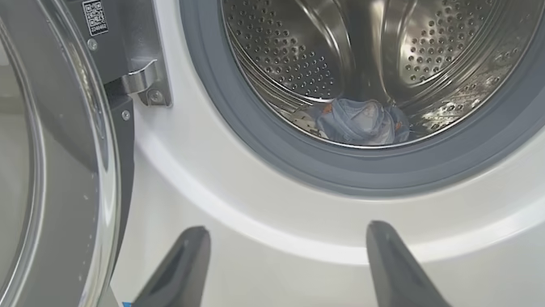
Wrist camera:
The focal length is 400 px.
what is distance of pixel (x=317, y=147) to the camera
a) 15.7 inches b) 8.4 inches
a
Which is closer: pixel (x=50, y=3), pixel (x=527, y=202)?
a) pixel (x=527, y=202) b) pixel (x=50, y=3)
b
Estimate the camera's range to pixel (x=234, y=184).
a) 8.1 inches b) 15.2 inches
b
